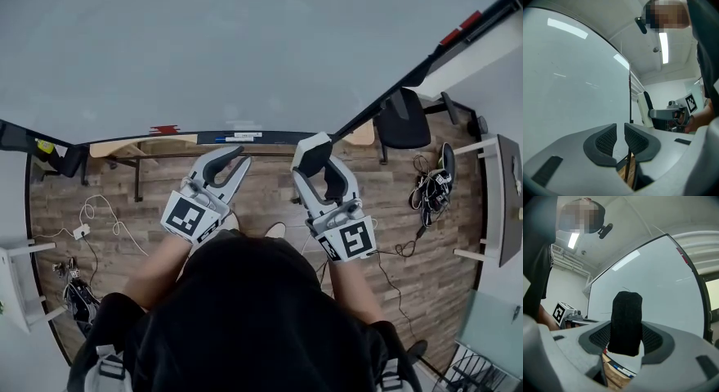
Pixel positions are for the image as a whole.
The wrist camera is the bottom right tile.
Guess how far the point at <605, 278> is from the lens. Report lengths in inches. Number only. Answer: 27.5
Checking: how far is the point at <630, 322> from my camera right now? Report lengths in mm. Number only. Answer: 92
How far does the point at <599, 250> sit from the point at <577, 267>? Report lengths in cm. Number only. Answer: 112.3
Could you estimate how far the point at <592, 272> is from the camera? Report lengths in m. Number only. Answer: 2.629
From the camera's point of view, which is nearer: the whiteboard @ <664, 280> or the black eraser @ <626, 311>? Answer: black eraser
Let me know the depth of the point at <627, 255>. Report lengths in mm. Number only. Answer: 487
